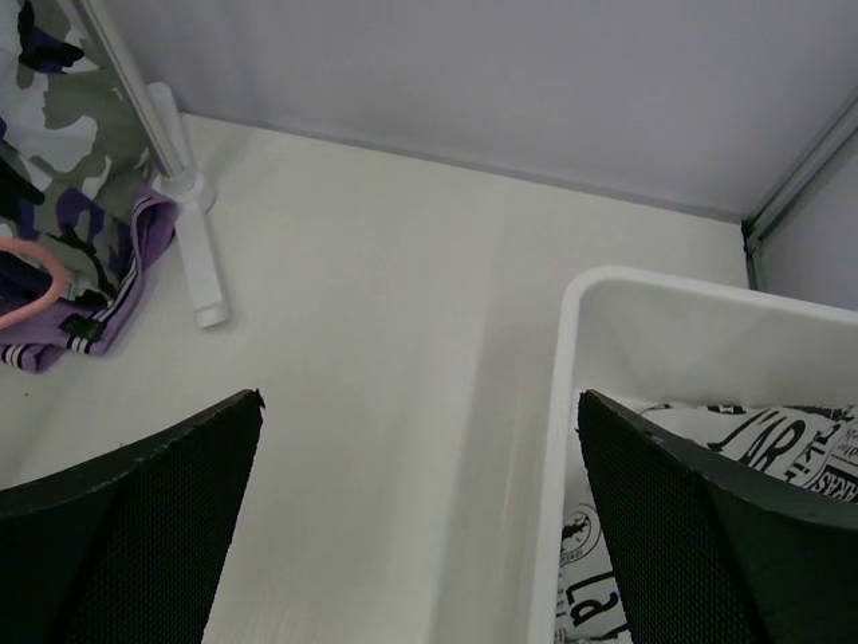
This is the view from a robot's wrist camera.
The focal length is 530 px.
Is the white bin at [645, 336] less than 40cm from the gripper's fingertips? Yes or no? Yes.
